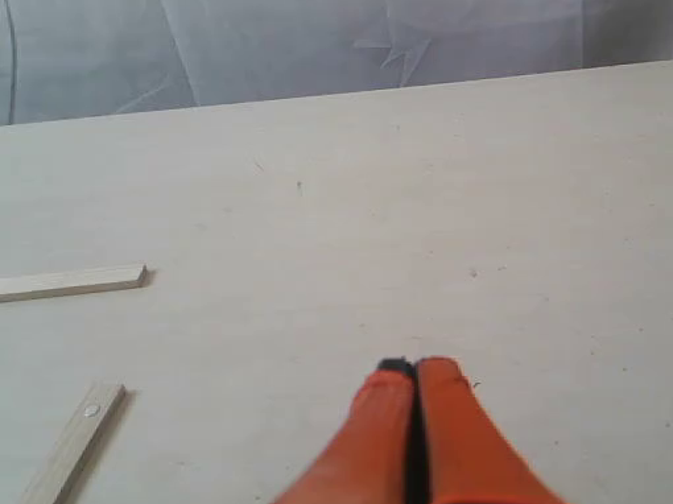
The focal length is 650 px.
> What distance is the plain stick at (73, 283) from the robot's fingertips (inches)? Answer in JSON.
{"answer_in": 14.9}
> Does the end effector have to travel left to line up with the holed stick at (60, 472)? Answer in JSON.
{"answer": true}
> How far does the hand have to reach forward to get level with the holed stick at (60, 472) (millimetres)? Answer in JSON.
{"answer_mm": 153}
